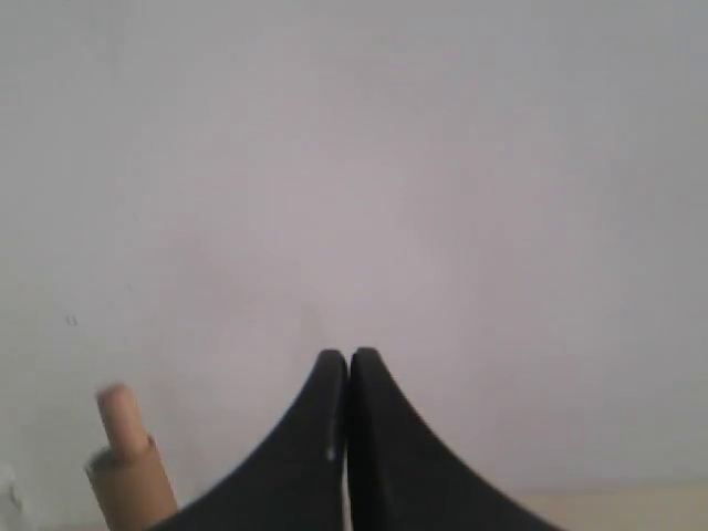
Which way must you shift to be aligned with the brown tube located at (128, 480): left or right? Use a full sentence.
Relative to my fingers, the brown tube located at (128, 480) is on my left.

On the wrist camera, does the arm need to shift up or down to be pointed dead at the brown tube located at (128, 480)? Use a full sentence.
In the camera picture, the jaws need to travel toward the brown tube located at (128, 480) by going down.

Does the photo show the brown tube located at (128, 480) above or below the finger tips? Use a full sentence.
The brown tube located at (128, 480) appears below the finger tips in the photo.

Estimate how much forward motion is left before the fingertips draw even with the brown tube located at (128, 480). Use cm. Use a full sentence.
The axial distance from the jaws to the brown tube located at (128, 480) is 21.1 cm.

